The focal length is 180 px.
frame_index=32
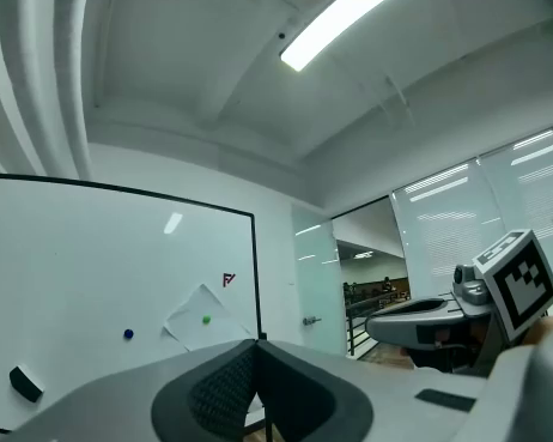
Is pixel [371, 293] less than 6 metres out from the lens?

Yes

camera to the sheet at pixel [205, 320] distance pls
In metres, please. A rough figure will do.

0.6

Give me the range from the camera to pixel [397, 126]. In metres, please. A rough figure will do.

2.2

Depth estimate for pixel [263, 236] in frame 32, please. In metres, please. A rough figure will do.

1.9

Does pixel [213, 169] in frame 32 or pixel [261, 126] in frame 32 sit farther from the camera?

pixel [261, 126] in frame 32

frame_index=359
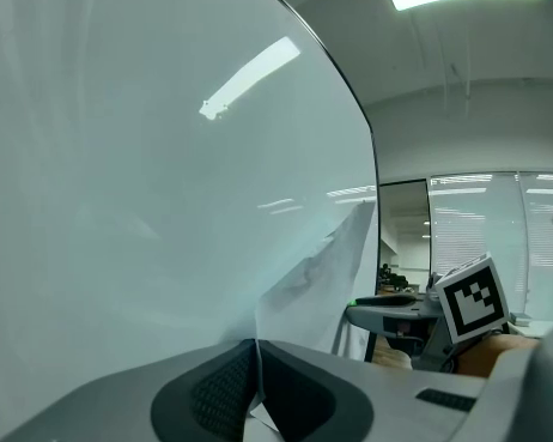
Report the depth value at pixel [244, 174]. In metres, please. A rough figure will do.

0.1

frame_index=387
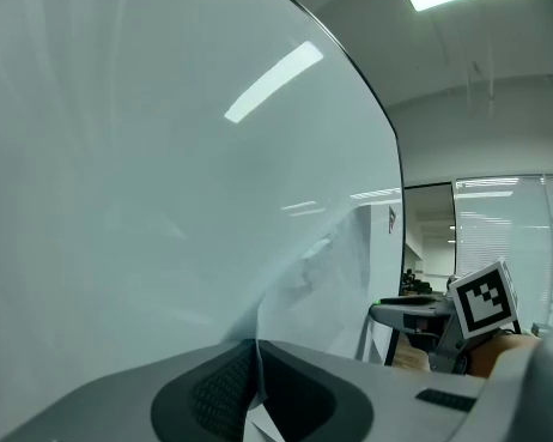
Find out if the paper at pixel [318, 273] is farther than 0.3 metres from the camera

No

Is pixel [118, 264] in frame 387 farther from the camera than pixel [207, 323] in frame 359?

No

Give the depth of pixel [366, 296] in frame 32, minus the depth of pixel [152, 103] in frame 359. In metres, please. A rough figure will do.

2.4

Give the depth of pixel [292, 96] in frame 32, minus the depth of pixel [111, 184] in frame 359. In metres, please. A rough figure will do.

2.0

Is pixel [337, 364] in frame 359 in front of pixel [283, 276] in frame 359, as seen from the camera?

Yes

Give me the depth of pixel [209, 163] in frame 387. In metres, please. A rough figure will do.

0.1

